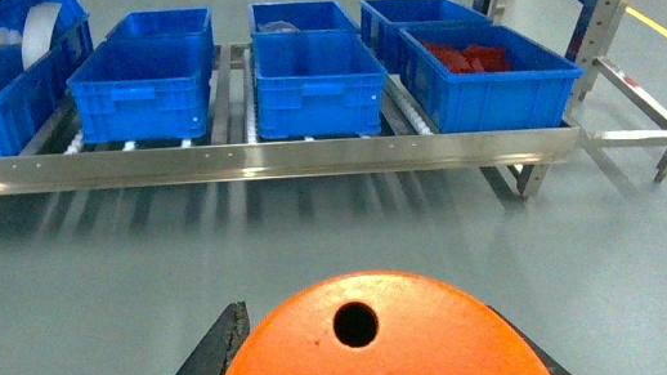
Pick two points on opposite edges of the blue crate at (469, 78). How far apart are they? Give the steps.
Physical span: about 50.0 cm
Edges: (404, 82), (582, 72)
Span in pixels = sqrt((582 - 404)^2 + (82 - 72)^2) = 178 px
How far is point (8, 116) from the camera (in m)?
1.222
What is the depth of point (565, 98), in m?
1.307
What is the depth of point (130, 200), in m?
1.706
